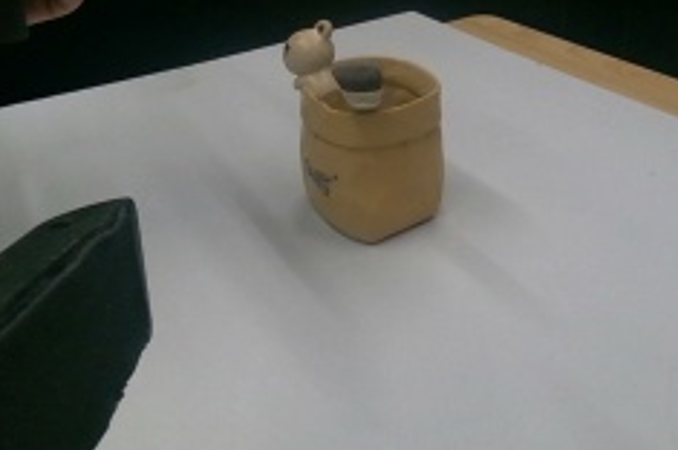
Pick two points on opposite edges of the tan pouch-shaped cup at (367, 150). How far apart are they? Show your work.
Real span ~ 7.4 cm
Edges: (301, 150), (442, 150)
Apparent span = 442 - 301 = 141 px
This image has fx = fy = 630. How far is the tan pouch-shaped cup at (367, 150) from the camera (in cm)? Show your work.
Depth = focal length * real span / apparent span = 630 * 7.4 / 141 = 33.1 cm
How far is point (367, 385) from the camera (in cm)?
25.4
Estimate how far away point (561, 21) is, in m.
1.565
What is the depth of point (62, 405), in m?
0.067
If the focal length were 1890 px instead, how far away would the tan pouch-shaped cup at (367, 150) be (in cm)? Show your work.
Depth = focal length * real span / apparent span = 1890 * 7.4 / 141 = 99.2 cm
